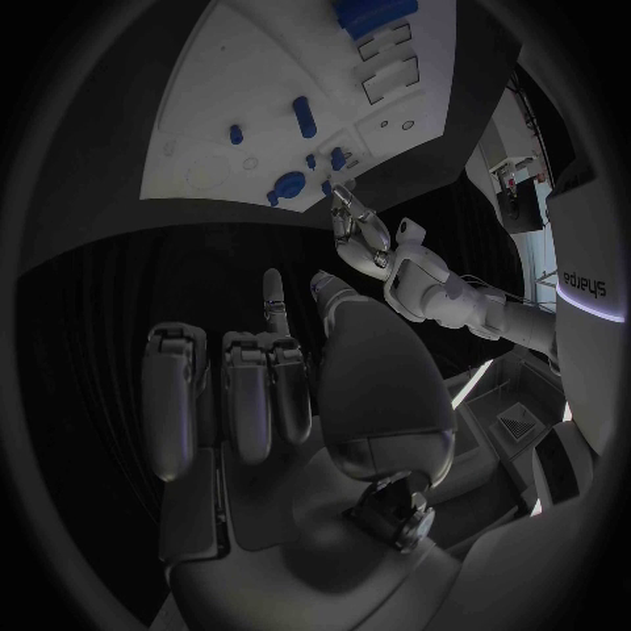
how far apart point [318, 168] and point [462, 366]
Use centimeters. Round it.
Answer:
143
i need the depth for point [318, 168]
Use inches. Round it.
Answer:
11
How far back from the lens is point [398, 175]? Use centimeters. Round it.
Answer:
40
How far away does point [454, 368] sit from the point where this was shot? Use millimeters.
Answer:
1028
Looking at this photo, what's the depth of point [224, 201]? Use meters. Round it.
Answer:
0.27
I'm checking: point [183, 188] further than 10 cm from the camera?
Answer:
Yep.
